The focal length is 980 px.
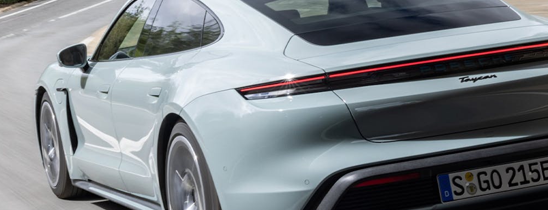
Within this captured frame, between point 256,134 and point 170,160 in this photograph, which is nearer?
point 256,134

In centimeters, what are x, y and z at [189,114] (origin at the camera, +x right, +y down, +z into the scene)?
(-36, 4, 410)

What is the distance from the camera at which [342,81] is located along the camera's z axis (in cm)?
371

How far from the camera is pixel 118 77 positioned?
5154 millimetres

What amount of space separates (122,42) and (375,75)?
219cm

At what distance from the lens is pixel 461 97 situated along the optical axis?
3.72 m

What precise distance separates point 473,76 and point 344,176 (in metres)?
0.63

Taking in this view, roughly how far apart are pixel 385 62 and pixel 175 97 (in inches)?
40.7

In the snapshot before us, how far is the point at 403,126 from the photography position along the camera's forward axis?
3.69m

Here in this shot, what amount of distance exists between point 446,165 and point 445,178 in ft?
0.19

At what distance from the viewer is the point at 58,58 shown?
19.3 ft

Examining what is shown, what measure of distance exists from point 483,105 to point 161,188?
1.64 metres

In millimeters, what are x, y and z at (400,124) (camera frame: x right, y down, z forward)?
(468, 72, 3690)

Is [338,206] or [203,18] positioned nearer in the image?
[338,206]

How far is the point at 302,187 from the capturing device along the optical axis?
145 inches

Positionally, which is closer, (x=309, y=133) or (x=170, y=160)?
(x=309, y=133)

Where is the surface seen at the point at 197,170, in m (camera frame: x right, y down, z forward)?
(-0.33, 0.28, 4.19)

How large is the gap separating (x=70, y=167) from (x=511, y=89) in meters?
3.22

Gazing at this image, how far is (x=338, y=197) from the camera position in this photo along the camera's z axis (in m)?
3.65

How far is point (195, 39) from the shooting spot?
4.59m

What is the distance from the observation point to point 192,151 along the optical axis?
13.7 ft
